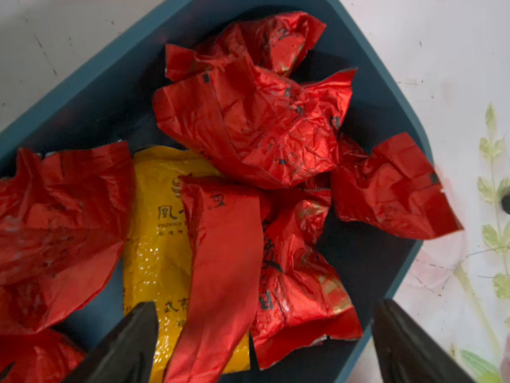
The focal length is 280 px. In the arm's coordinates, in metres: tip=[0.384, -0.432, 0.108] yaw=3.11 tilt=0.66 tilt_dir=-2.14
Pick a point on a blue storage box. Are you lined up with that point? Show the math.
Blue storage box: at (98, 109)
Where the gripper would land, going straight down: (245, 293)
Error right in the picture: about -0.057 m
Error up in the picture: about 0.070 m
Picture right, in the arm's axes = (cos(yaw), sin(yaw)) = (cos(3.11), sin(3.11)) = (-1.000, 0.032)
Picture up, in the arm's axes = (-sin(yaw), cos(yaw)) = (-0.032, -1.000)
Move = error right * picture right + error up * picture up = -0.057 * (-1.000, 0.032) + 0.070 * (-0.032, -1.000) = (0.055, -0.072) m
Target = tip + move = (0.384, -0.432) + (0.055, -0.072) = (0.439, -0.504) m
Length of the move = sqrt(0.055^2 + (-0.072)^2) = 0.091 m
Lined up (within 0.02 m)? 0.091 >= 0.02, so no
